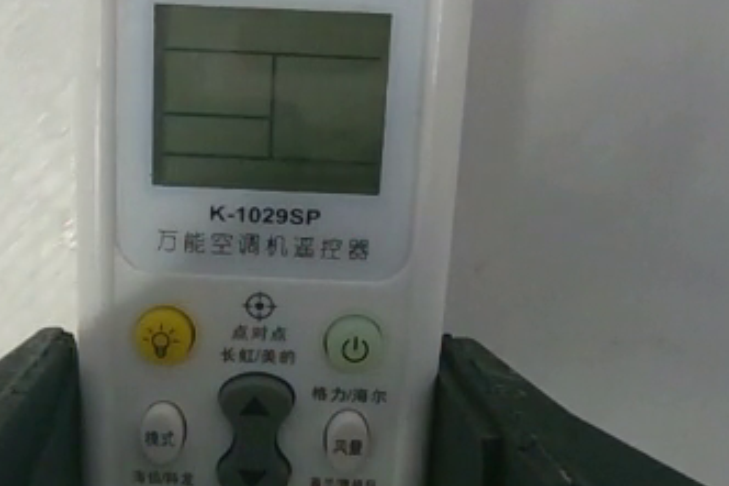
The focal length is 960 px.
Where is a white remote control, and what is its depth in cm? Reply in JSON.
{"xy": [271, 113], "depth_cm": 11.8}
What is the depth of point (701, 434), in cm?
16.0
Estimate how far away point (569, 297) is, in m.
0.16
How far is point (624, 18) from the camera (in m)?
0.15
